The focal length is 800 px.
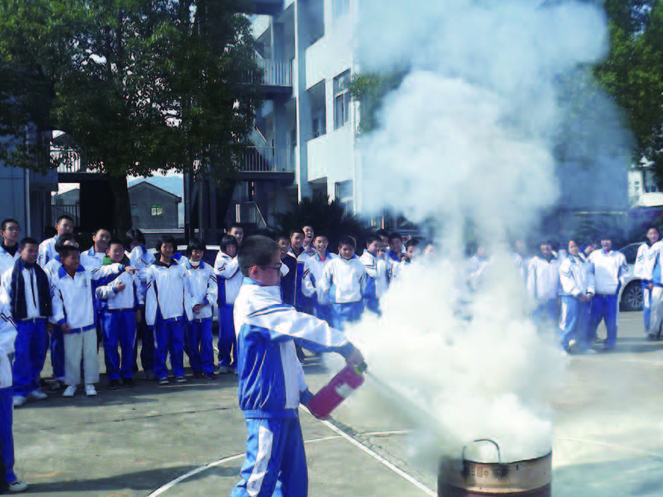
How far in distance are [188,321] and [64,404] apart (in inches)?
88.4

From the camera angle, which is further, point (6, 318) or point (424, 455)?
point (6, 318)

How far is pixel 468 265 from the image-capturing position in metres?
9.34

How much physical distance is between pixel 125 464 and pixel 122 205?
56.5 ft

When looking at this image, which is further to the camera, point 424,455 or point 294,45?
point 294,45

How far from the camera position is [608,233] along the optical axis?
17685 mm

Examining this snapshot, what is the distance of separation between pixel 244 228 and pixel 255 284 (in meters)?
18.2

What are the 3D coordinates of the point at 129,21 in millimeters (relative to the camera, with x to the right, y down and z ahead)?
(-5180, -5808, 21119)

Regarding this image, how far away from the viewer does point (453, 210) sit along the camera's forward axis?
872 cm

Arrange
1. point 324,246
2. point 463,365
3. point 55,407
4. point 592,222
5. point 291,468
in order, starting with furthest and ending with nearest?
point 592,222 > point 324,246 > point 55,407 > point 463,365 > point 291,468

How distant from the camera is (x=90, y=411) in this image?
918cm

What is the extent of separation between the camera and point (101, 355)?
1349 centimetres

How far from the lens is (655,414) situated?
27.5ft

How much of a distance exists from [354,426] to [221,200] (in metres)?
26.5

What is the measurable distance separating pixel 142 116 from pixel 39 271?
12.2 meters

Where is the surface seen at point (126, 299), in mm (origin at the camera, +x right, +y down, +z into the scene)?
(-2696, 687, 10652)

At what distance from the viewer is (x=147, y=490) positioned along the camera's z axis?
20.8 feet

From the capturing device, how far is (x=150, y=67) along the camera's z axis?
2076 centimetres

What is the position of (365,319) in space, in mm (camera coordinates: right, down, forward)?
(349, 735, 8184)

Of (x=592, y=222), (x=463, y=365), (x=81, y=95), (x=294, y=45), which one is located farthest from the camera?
(x=294, y=45)

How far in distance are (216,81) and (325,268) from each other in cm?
1097

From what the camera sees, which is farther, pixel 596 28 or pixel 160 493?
pixel 596 28

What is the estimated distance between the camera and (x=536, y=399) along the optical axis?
6250 millimetres
